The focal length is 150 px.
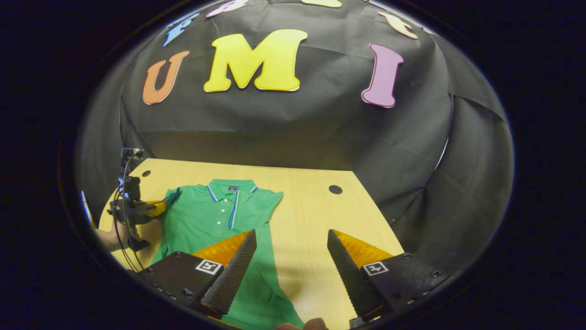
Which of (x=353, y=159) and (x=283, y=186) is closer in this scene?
(x=283, y=186)

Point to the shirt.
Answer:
(210,220)

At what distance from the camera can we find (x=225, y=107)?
0.426 m

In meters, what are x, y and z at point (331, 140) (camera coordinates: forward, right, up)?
(0.534, 0.141, 0.122)

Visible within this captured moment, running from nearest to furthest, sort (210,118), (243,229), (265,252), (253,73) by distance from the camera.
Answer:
1. (265,252)
2. (243,229)
3. (253,73)
4. (210,118)

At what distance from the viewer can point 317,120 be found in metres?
0.473

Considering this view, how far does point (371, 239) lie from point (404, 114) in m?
0.543

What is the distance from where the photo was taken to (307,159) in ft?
1.968

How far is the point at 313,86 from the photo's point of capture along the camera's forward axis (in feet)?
1.295

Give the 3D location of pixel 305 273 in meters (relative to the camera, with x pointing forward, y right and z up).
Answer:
(0.245, 0.026, -0.264)

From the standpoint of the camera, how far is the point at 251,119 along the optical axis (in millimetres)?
459

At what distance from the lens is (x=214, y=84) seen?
0.374 meters

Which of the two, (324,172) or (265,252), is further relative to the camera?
(324,172)

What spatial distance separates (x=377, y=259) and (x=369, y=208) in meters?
0.436

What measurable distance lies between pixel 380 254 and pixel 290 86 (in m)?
0.494

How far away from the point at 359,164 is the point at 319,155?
0.201 m

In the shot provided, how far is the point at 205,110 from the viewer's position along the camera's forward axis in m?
0.424

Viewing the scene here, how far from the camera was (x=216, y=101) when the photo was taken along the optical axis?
1.351 feet
